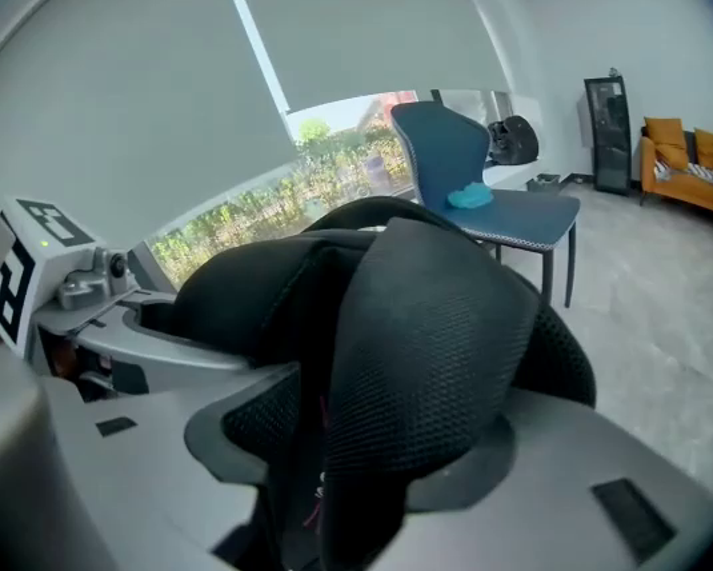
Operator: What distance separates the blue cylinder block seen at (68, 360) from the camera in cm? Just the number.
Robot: not in frame
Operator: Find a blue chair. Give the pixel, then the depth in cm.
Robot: (475, 170), 72.0 centimeters
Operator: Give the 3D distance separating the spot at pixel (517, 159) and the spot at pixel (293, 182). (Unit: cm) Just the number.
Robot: 170.3
